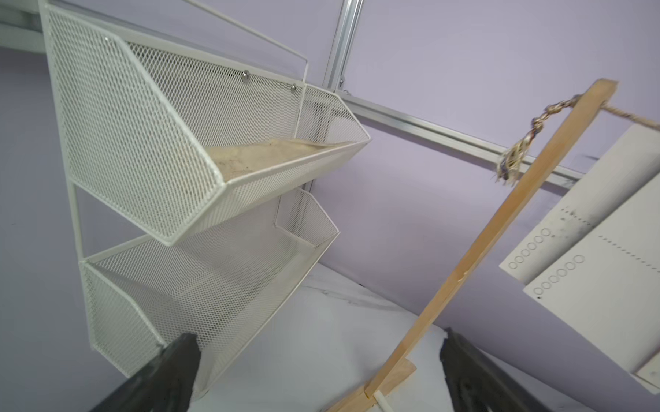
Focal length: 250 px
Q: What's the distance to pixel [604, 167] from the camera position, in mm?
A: approximately 198 mm
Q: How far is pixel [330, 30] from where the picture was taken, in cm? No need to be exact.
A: approximately 48 cm
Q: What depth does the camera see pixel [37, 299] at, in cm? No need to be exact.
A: approximately 20 cm
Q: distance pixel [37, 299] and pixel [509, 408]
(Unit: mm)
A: approximately 319 mm
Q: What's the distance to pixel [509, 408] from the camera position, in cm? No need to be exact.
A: approximately 7 cm
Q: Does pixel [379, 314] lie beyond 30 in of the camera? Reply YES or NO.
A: NO
